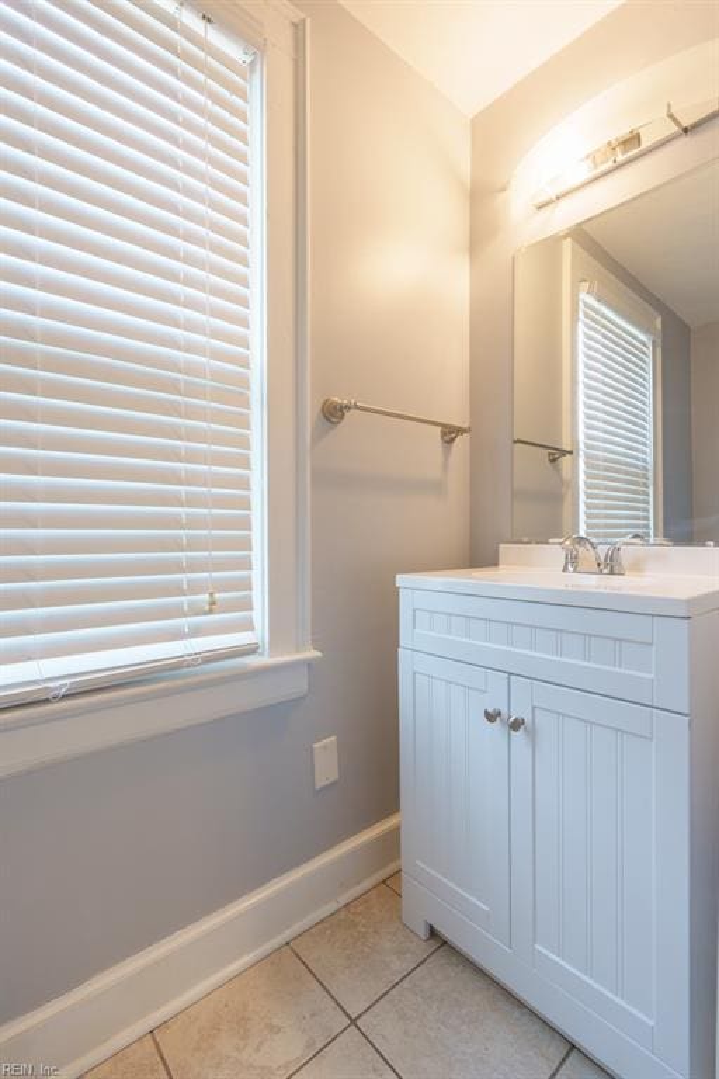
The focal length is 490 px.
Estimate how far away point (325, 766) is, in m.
1.191
